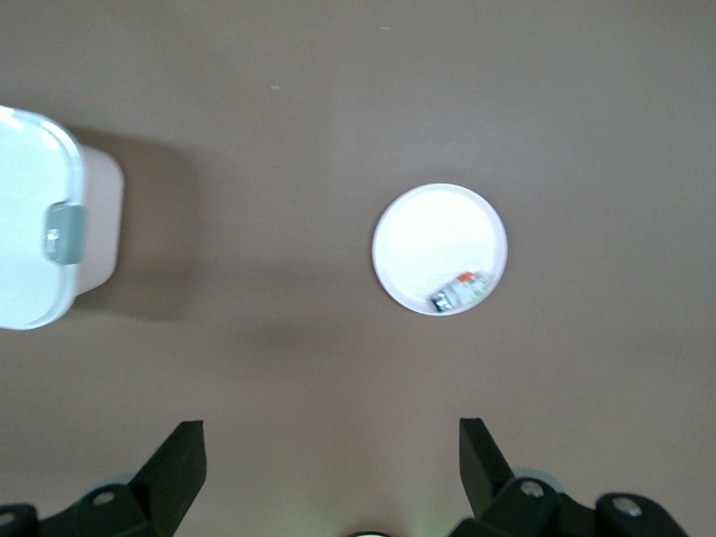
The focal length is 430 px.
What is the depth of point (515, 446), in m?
0.666
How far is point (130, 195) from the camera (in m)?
0.611
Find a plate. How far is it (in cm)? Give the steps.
Pixel: (439, 234)
Endpoints: (373, 249), (507, 249)
Apparent size = 507 - 373 = 134 px
True size ~ 18.9 cm
Distance = focal length * true size / apparent size = 430 * 18.9 / 134 = 60.6 cm
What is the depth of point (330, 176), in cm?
60.7
